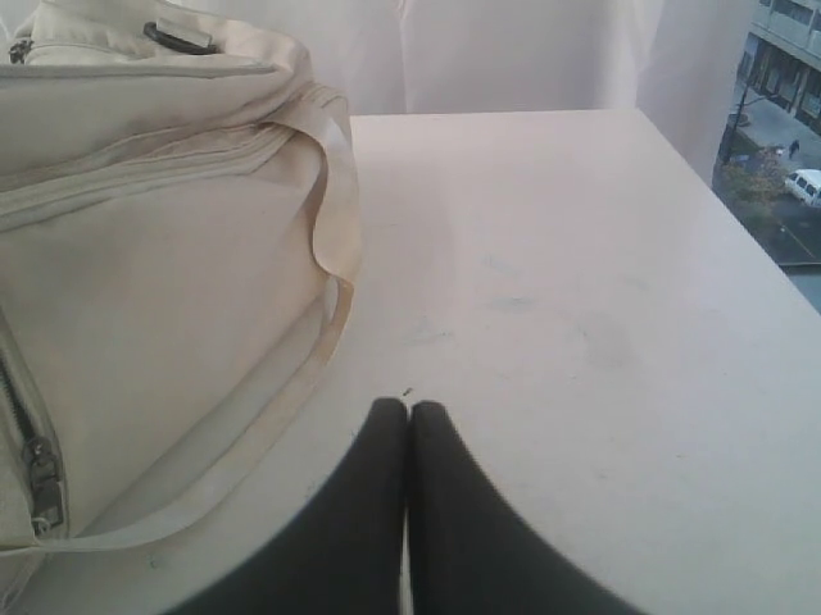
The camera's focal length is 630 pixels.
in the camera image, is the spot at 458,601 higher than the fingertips no
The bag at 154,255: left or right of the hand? left
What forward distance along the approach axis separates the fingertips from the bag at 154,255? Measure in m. 0.134
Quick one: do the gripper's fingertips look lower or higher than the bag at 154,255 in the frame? lower
